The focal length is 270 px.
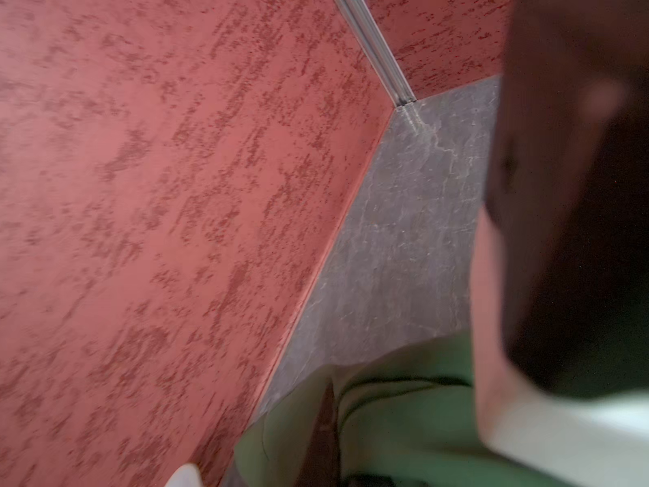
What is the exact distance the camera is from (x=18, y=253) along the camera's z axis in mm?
293

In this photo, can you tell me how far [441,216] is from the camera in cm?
38.5

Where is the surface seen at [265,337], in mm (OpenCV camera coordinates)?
(-101, 152, 481)

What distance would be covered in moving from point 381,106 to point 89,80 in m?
0.51

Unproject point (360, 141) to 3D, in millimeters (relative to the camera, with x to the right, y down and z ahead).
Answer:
(80, -208, 587)

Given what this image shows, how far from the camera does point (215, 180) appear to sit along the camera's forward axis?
1.327 ft

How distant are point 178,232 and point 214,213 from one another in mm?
52

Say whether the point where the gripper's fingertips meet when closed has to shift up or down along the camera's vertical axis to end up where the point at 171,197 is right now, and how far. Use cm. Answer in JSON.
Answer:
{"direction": "up", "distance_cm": 10.6}

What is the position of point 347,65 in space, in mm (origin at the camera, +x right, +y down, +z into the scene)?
(48, -336, 548)

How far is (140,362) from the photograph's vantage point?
36.8cm

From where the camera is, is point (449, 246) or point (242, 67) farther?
point (242, 67)

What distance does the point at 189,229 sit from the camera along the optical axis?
388 millimetres

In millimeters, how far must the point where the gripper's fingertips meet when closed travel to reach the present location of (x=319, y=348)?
342

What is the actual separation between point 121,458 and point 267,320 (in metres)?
0.24

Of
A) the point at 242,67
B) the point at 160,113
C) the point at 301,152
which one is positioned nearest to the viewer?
the point at 160,113

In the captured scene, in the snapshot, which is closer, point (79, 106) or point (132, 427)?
point (79, 106)

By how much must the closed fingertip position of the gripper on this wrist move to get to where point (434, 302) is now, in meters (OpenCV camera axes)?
(0.131, 0.018, 0.236)

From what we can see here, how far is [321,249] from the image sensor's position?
540mm

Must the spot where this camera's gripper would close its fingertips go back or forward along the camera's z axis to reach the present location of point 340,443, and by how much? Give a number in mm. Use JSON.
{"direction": "back", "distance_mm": 26}

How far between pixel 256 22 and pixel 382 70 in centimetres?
29.6

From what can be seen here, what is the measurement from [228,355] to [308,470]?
0.42 metres

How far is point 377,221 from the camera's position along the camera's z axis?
1.549 ft

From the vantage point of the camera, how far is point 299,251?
509mm

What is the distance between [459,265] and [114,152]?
1.404 ft

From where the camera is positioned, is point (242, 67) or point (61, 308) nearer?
point (61, 308)

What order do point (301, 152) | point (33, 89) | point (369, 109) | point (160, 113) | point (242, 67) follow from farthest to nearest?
point (369, 109), point (301, 152), point (242, 67), point (160, 113), point (33, 89)

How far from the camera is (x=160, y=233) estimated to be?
0.37 meters
